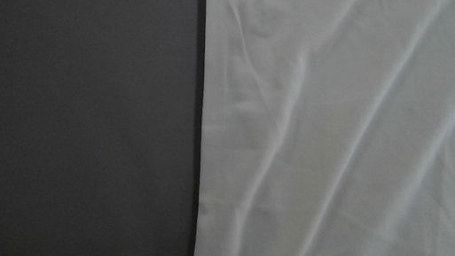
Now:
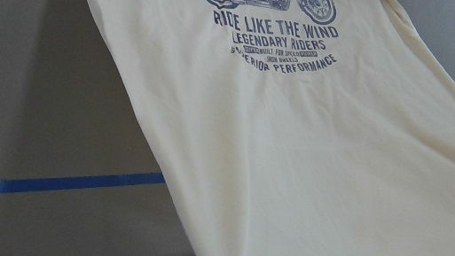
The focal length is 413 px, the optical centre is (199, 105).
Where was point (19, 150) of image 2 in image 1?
out of view
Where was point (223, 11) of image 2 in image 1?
out of view
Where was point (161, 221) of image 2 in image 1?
out of view
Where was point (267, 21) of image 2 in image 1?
out of view
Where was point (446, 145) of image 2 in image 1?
out of view
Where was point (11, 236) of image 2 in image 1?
out of view
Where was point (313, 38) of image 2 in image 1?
out of view
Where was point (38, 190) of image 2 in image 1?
out of view
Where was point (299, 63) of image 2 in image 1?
out of view
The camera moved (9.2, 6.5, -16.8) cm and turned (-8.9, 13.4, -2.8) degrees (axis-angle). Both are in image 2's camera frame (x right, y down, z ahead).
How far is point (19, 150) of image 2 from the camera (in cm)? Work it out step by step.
Match in image 1: out of view, so can't triangulate
Depth ~ 32.9 cm
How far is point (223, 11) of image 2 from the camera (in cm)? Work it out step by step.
Match in image 1: out of view, so can't triangulate
Depth ~ 41.0 cm
